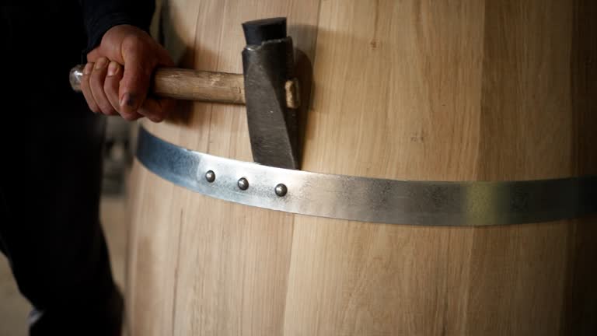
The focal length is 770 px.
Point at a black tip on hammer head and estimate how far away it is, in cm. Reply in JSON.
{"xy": [264, 30], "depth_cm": 82.4}
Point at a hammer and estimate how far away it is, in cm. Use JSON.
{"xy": [246, 89], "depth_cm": 85.8}
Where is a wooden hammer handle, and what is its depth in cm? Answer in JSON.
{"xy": [188, 84], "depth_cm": 89.9}
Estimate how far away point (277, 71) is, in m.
0.84
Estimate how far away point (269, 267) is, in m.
0.91
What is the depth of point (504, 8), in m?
0.87
